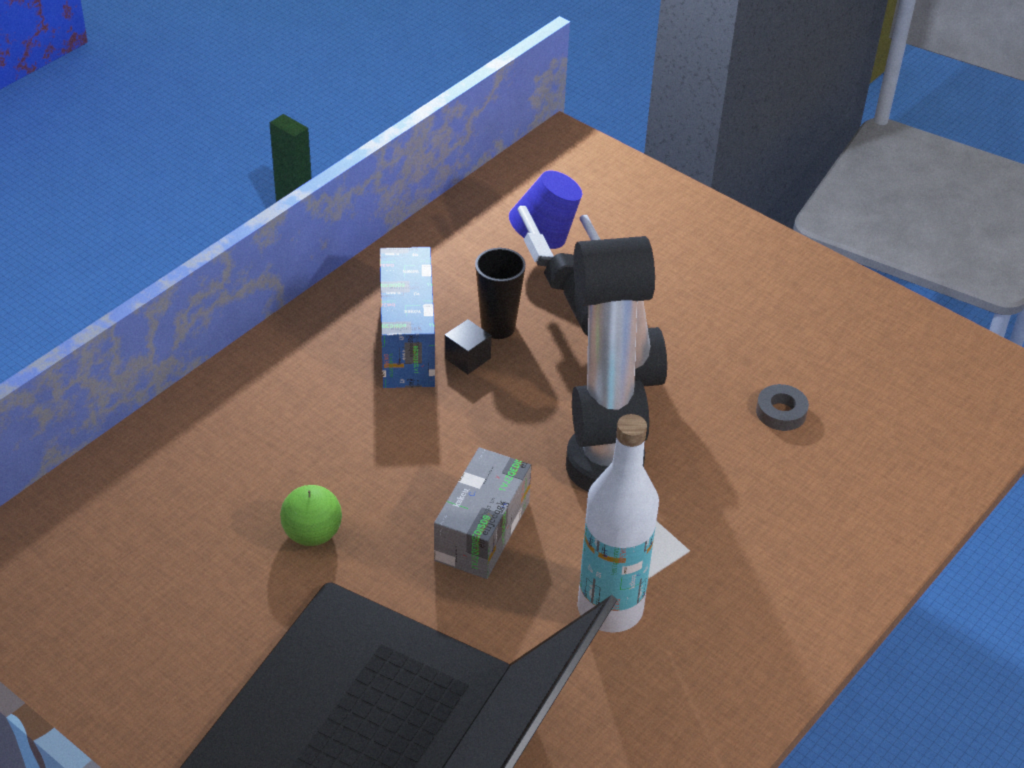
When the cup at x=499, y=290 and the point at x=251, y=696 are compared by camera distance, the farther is the cup at x=499, y=290.
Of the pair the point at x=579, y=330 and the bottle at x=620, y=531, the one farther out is the point at x=579, y=330.
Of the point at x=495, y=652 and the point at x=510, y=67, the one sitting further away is the point at x=510, y=67.
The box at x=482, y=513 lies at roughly 1.94 meters from the camera.
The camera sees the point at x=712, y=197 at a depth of 2.47 meters.
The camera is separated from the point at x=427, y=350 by 2.13 meters.
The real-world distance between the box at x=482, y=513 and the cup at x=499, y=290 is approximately 0.36 meters.
